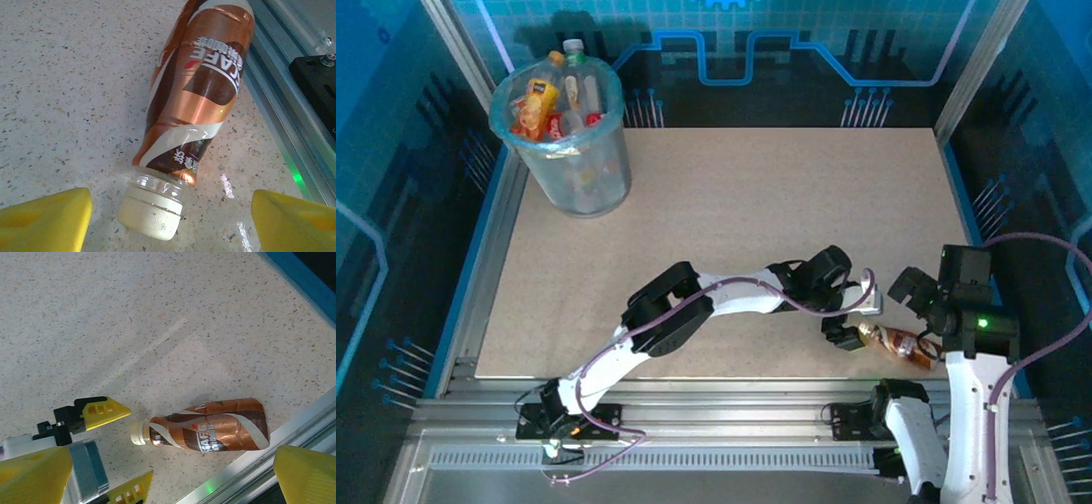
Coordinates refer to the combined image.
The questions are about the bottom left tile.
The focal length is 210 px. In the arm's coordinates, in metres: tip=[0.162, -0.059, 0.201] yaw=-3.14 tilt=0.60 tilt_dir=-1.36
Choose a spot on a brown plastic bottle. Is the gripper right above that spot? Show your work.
Brown plastic bottle: pixel (210, 430)
Going straight down, the gripper lands at: (189, 426)
Error right in the picture ≈ 0.022 m
Error up in the picture ≈ -0.004 m
Picture right, in the arm's axes = (cos(yaw), sin(yaw)) = (cos(-3.14), sin(-3.14)) = (-1.000, -0.002)
Picture up, in the arm's axes = (-sin(yaw), cos(yaw)) = (0.002, -1.000)
Move = error right × picture right + error up × picture up = 0.022 × (-1.000, -0.002) + (-0.004) × (0.002, -1.000) = (-0.022, 0.004) m
New position = tip + move = (0.162, -0.059) + (-0.022, 0.004) = (0.140, -0.055) m
Distance to move = √((-0.022)² + 0.004²) = 0.022 m
Lined up (within 0.02 m)? 0.022 ≥ 0.02, so no
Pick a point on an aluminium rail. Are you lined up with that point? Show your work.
Aluminium rail: pixel (294, 425)
Going straight down, the gripper lands at: (189, 426)
Error right in the picture ≈ 0.134 m
Error up in the picture ≈ -0.003 m
Picture right, in the arm's axes = (cos(yaw), sin(yaw)) = (cos(-3.14), sin(-3.14)) = (-1.000, -0.002)
Picture up, in the arm's axes = (-sin(yaw), cos(yaw)) = (0.002, -1.000)
Move = error right × picture right + error up × picture up = 0.134 × (-1.000, -0.002) + (-0.003) × (0.002, -1.000) = (-0.134, 0.003) m
New position = tip + move = (0.162, -0.059) + (-0.134, 0.003) = (0.028, -0.056) m
Distance to move = √((-0.134)² + 0.003²) = 0.134 m
Lined up (within 0.02 m)? 0.134 ≥ 0.02, so no
